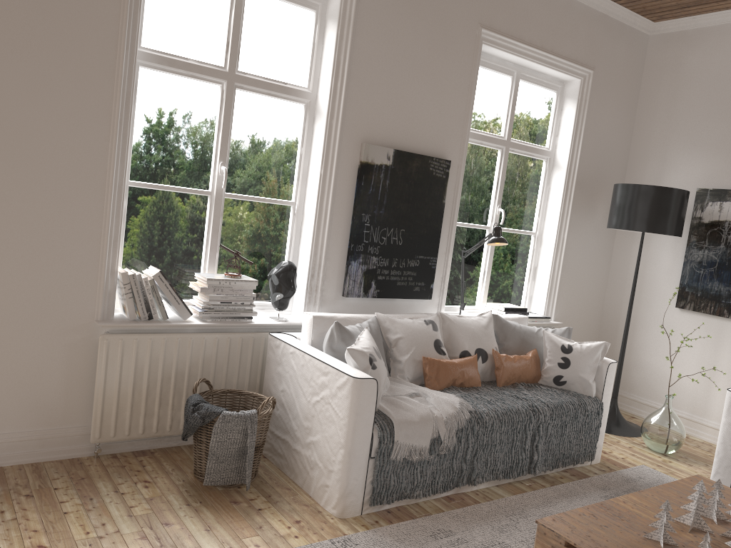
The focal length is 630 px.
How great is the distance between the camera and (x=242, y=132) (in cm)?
348

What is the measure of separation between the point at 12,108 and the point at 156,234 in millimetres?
898

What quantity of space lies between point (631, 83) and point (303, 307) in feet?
10.9

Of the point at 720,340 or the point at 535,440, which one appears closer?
the point at 535,440

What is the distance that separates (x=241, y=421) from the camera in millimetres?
2842

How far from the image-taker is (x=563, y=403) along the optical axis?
3.58m

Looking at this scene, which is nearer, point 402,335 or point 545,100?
point 402,335

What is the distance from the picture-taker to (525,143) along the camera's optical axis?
4.76 metres

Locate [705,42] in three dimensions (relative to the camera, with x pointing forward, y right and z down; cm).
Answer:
(474, 255, -174)

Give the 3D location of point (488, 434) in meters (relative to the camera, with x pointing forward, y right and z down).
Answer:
(3.19, 0.62, 0.81)

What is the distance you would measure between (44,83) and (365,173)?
1.71 meters

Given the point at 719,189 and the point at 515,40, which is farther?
the point at 719,189

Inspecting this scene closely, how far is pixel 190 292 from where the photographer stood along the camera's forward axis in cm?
346

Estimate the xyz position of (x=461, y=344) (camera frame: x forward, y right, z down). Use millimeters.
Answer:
(3674, 557, 408)

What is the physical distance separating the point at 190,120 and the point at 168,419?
1.55 m

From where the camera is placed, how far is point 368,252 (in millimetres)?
3797

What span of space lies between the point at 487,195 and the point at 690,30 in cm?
205

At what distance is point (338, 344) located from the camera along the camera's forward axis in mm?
3046

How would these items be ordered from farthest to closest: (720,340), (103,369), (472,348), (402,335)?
1. (720,340)
2. (472,348)
3. (402,335)
4. (103,369)

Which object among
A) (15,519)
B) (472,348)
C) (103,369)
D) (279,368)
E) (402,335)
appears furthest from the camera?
(472,348)

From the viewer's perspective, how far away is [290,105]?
363 centimetres

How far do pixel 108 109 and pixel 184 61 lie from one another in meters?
0.53

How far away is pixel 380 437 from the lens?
2796 millimetres
